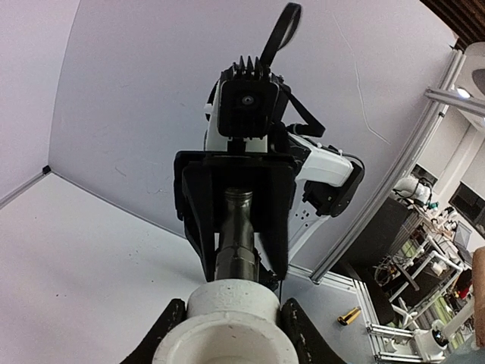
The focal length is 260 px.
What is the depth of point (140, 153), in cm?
72.7
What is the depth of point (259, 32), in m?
0.562
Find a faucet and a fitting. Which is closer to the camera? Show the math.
Faucet: pixel (236, 231), depth: about 13.4 cm
Fitting: pixel (231, 319), depth: about 6.9 cm
Compare the depths: 6.9 < 13.4
Closer to the camera: fitting
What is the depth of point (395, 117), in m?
0.613
